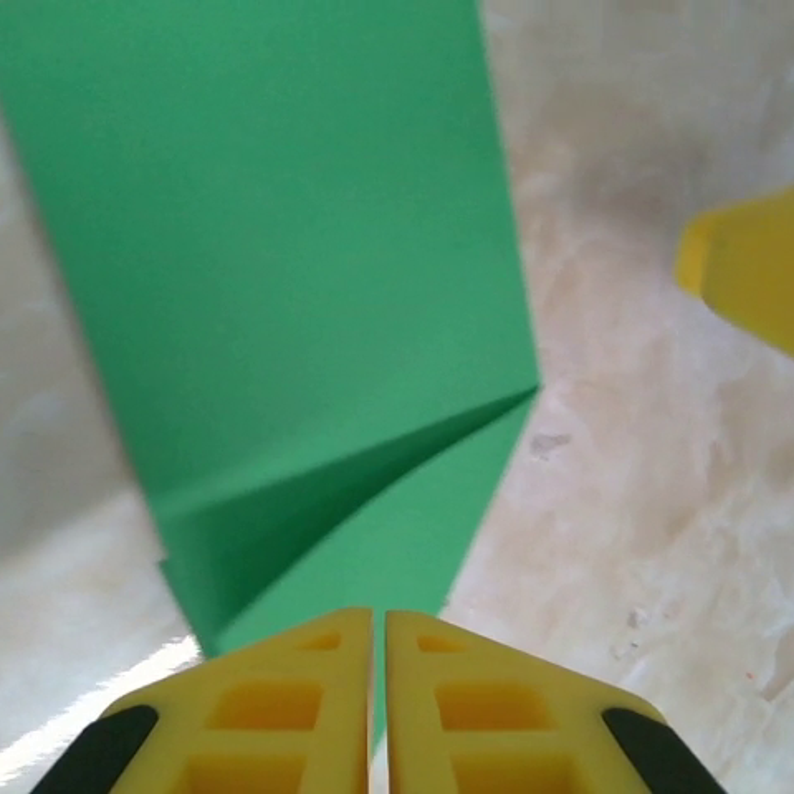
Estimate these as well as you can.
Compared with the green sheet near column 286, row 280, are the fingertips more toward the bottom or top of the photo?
The fingertips are closer to the bottom edge than the green sheet near column 286, row 280.
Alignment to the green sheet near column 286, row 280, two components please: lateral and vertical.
Adjust 0.019 m to the left and 0.036 m up.
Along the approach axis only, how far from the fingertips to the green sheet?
Estimated 0.061 m.
